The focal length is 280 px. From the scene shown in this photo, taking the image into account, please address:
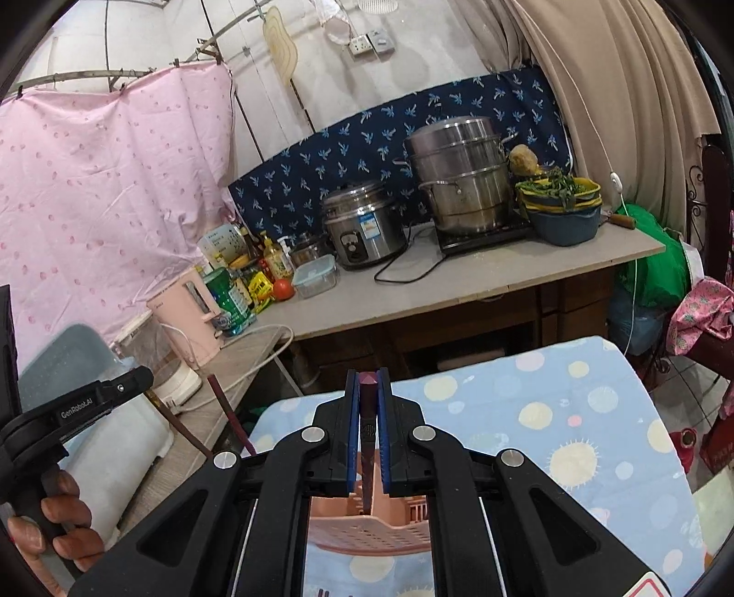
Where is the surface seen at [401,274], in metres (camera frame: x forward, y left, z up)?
(0.789, -0.091, 0.096)

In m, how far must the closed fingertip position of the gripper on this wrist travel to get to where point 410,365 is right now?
0.814

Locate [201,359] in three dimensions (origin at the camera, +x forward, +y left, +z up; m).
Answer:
(0.681, 0.463, -0.140)

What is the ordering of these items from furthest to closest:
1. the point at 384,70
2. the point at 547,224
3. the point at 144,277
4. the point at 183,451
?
the point at 384,70, the point at 144,277, the point at 547,224, the point at 183,451

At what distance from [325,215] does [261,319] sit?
0.401 metres

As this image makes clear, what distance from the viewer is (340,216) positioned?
85.8 centimetres

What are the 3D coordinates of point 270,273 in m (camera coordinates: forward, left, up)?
(1.073, 0.389, 0.141)

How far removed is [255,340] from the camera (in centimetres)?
70.1

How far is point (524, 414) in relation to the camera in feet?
1.057

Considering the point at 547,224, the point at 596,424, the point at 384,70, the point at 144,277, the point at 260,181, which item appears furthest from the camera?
the point at 260,181

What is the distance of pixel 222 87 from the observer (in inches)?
34.82

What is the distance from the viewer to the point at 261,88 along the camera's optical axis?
948 millimetres

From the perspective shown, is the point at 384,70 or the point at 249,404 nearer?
the point at 249,404

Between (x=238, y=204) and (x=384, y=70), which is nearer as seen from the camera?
(x=384, y=70)

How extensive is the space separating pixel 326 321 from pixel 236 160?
1.021 m

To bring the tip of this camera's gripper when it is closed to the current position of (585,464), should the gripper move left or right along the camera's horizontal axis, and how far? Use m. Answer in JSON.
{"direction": "right", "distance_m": 0.246}

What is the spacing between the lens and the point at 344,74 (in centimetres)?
89.5

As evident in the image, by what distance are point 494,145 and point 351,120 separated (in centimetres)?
57.2

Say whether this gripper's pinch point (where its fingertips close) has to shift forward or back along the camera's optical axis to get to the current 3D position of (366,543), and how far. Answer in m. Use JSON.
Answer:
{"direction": "forward", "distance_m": 0.081}

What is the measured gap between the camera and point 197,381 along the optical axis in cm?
57.8

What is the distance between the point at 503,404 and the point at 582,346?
0.572ft

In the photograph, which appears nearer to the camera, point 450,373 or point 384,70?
point 450,373

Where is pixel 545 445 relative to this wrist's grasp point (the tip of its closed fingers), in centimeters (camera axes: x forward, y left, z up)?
(14.0, -21.4, -13.0)

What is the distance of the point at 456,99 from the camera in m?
0.807

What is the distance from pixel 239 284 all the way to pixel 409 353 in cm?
63.1

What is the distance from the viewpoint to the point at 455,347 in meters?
1.071

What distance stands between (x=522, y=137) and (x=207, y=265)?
4.335ft
